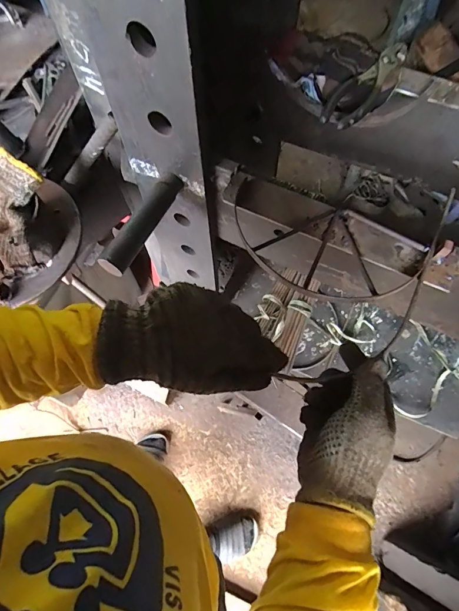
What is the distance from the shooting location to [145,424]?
128.0 centimetres

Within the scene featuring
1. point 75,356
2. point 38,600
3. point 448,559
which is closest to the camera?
point 38,600

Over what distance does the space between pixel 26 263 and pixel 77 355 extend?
26.1 cm

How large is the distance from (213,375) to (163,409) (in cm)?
103.0

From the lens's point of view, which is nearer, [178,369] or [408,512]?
[178,369]

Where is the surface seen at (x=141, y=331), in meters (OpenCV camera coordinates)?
(-0.074, 0.022, 0.315)

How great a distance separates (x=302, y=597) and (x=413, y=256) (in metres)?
0.340

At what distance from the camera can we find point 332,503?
11.56 inches

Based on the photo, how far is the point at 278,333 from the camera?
3.131 ft

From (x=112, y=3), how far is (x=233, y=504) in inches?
48.35

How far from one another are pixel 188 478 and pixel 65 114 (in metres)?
1.064

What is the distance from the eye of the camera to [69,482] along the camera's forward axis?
268mm

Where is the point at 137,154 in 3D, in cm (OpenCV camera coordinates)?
(-12.5, -20.5, 51.0)

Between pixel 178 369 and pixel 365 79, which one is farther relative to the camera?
pixel 365 79

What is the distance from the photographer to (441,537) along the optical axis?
3.591ft

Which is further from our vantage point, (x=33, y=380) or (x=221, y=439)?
(x=221, y=439)

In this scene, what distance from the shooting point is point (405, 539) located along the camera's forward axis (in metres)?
1.144

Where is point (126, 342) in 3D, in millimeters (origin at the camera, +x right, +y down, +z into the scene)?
(-84, 31, 306)

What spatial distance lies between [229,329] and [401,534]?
1.193 meters

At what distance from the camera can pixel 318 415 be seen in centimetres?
36.5

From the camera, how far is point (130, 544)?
261 mm

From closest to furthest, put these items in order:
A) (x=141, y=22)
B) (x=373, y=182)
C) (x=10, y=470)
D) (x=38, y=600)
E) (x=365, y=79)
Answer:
(x=38, y=600), (x=10, y=470), (x=141, y=22), (x=365, y=79), (x=373, y=182)

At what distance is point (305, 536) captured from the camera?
0.969ft
